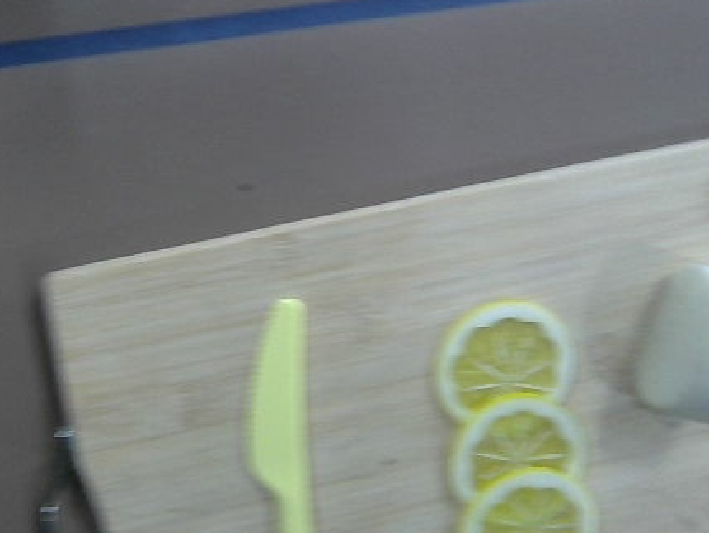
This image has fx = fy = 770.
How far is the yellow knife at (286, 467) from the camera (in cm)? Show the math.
Real size: about 2.3 cm
Edge pixels: (253, 471), (309, 466)
Size in pixels = sqrt((309 - 253)^2 + (471 - 466)^2) = 56 px
Distance = focal length * real size / size in pixels = 770 * 2.3 / 56 = 31.6 cm
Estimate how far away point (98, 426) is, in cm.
31.2
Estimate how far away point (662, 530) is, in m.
0.343
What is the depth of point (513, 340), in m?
0.326
